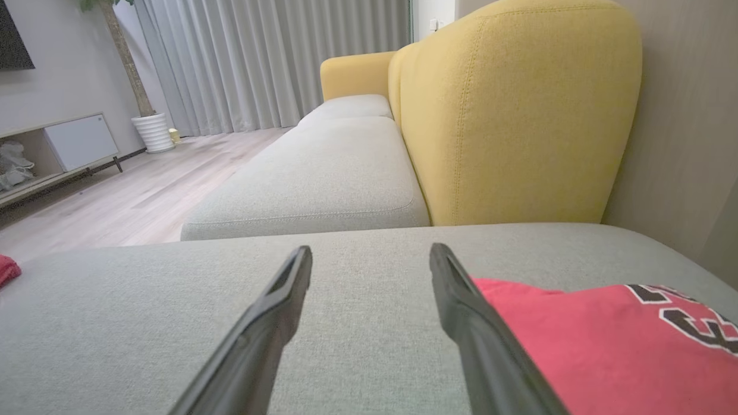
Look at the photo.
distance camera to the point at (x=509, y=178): 19.8 in
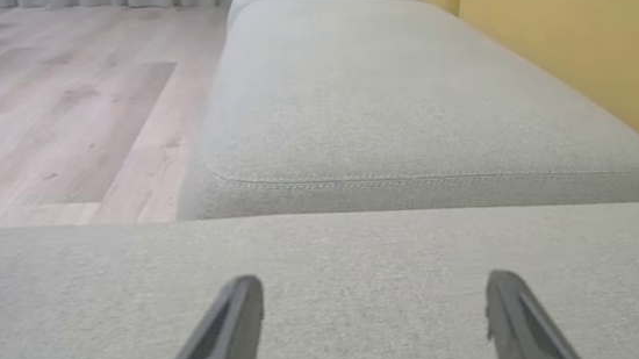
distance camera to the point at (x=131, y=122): 68.0 in
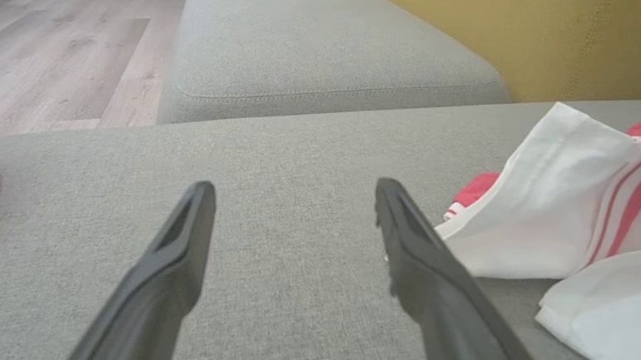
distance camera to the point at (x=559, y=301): 8.9 in
